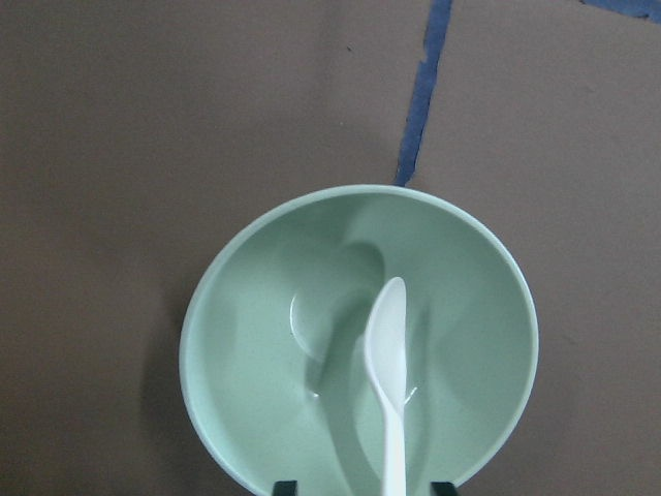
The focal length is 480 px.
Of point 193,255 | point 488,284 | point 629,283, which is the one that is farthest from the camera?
point 629,283

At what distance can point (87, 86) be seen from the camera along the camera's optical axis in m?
0.21

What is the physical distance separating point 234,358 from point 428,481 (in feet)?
0.32

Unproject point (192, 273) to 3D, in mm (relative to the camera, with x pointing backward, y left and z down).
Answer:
(-224, 65, 11)

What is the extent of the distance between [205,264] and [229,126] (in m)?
0.06

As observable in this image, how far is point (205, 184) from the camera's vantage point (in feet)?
0.72

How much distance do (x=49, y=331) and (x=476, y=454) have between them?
0.648ft

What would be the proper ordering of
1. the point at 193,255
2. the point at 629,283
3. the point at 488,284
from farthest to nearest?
1. the point at 629,283
2. the point at 193,255
3. the point at 488,284

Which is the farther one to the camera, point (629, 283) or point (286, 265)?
point (629, 283)

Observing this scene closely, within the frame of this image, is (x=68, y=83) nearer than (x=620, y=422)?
Yes

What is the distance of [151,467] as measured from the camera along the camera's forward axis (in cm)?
23.7

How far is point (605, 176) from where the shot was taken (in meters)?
0.24

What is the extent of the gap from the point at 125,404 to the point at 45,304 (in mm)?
60

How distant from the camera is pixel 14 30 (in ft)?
0.66

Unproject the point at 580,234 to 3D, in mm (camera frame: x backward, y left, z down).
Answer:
(-241, -125, -8)

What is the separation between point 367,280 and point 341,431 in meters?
0.07

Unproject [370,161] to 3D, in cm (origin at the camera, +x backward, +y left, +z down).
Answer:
(-22.4, -1.8, -4.2)

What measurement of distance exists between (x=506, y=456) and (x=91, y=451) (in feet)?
0.69

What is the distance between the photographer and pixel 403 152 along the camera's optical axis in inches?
8.86

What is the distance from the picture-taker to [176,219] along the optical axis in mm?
220

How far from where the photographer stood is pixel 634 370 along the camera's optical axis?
25.5cm

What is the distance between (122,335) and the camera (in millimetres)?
226
